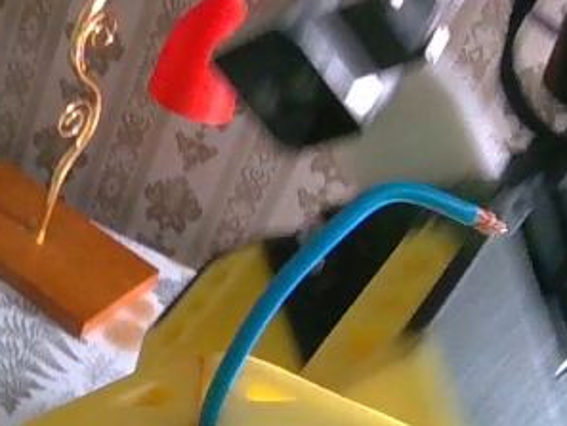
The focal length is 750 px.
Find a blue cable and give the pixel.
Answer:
(312,241)

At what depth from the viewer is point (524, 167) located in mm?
204

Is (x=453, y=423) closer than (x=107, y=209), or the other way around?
(x=453, y=423)

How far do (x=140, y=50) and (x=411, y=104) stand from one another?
1.921ft

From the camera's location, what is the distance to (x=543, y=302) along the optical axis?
181 millimetres

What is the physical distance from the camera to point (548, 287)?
0.597 feet

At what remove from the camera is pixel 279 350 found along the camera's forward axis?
0.213m

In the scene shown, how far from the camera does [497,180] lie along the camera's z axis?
201 millimetres

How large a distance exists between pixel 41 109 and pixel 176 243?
0.698ft

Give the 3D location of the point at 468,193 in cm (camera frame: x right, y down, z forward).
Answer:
(4.7, -0.5, 19.8)

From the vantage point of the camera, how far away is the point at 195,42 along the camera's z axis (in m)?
0.626

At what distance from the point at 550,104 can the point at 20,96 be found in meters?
0.669

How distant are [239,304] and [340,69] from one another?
0.231ft

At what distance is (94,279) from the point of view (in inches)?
26.12

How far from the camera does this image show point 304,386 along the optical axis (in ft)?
0.281

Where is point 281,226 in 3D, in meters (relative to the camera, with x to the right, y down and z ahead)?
(-0.004, 0.013, 0.809)

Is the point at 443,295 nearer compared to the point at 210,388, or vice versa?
the point at 210,388

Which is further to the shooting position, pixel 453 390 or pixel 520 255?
pixel 520 255
